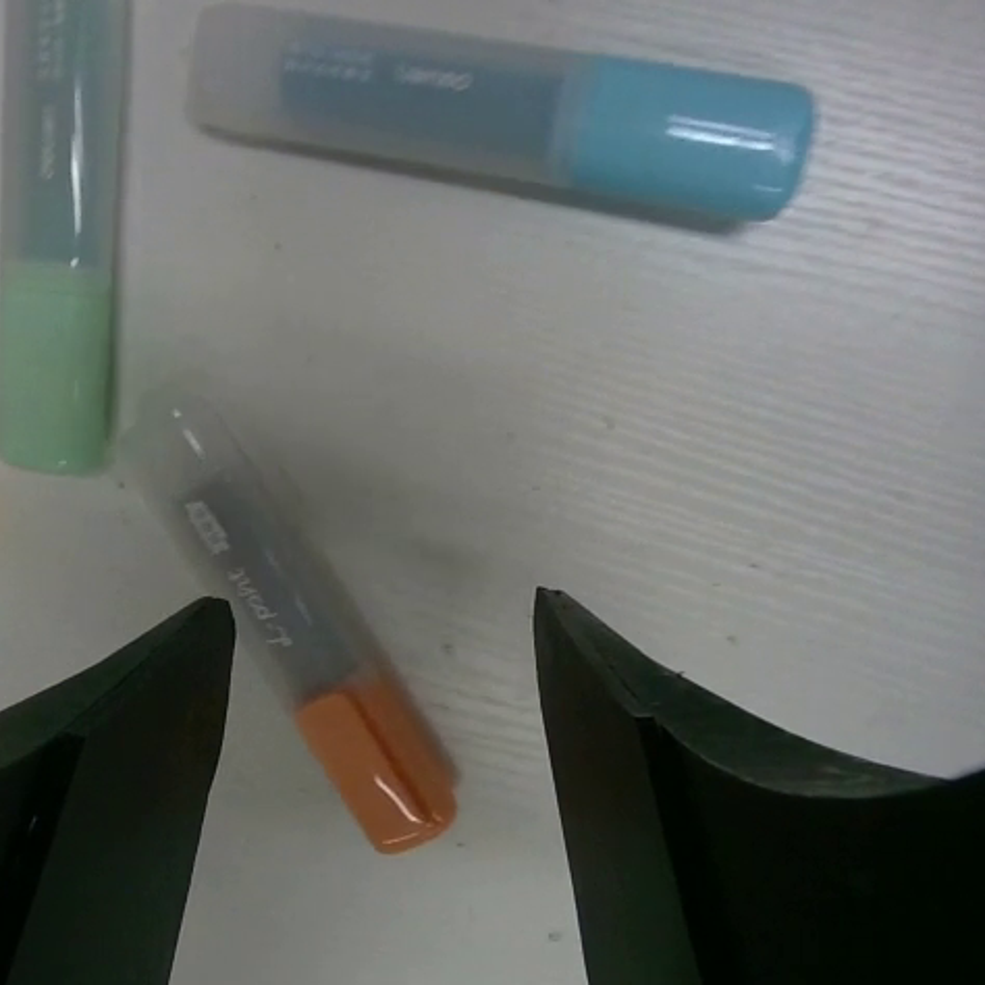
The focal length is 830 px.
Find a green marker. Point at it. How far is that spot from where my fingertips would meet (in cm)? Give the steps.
Where the fingertips would meet: pixel (382, 611), depth ≈ 14.9 cm
Green marker: pixel (63, 42), depth ≈ 16.2 cm
Forward = object depth - fingertip depth = 16.2 - 14.9 = 1.3 cm
Right of the fingertips ≈ -6.4 cm
Down from the fingertips ≈ -11.1 cm
Straight-line distance = sqrt(forward^2 + right^2 + down^2) = sqrt(1.3^2 + (-6.4)^2 + (-11.1)^2) = 12.9 cm
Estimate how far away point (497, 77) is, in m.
0.150
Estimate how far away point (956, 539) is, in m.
0.173
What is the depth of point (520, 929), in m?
0.213
